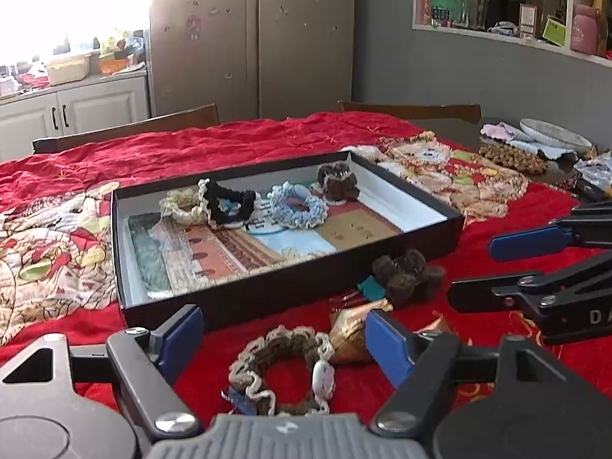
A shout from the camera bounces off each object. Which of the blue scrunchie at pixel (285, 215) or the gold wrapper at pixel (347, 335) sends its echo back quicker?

The gold wrapper.

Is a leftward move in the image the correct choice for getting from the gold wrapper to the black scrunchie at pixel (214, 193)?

Yes.

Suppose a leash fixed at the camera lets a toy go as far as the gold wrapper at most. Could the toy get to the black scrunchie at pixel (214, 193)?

No.

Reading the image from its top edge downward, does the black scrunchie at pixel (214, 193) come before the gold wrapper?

Yes.

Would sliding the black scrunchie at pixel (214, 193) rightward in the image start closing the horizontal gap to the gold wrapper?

Yes.

